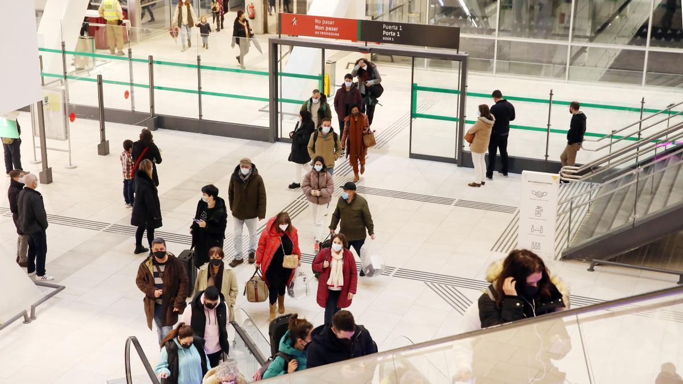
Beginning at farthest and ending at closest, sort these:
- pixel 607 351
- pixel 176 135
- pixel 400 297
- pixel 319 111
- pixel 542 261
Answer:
pixel 176 135 → pixel 319 111 → pixel 400 297 → pixel 542 261 → pixel 607 351

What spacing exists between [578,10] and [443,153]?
23.1ft

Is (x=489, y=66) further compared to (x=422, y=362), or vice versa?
(x=489, y=66)

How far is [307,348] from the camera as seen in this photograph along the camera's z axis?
6.95 m

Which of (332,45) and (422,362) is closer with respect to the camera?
(422,362)

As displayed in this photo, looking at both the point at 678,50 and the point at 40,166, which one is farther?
the point at 678,50

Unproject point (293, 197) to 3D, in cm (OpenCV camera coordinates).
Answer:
(-76, 9, 1406)

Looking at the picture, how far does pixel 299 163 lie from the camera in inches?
551

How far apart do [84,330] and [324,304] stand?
280 centimetres

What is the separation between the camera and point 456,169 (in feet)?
51.1

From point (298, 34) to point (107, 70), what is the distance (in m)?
4.14

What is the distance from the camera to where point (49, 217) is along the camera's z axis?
43.7ft

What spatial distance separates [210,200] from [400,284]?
2.62m

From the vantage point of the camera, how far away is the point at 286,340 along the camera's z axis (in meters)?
7.16

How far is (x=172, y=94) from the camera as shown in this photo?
17.6 m

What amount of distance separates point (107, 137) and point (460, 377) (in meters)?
13.1

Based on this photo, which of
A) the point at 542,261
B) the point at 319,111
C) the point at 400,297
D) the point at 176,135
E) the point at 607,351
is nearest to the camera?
the point at 607,351

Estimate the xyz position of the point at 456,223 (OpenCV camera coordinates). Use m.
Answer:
(1.69, 0.47, 13.10)

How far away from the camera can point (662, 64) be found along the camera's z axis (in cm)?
2006

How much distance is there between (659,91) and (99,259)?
400 inches

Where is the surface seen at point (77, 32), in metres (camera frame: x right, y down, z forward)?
(-6.01, -3.64, 20.17)

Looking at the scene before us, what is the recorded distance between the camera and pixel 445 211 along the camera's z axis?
44.7ft

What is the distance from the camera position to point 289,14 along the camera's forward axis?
640 inches
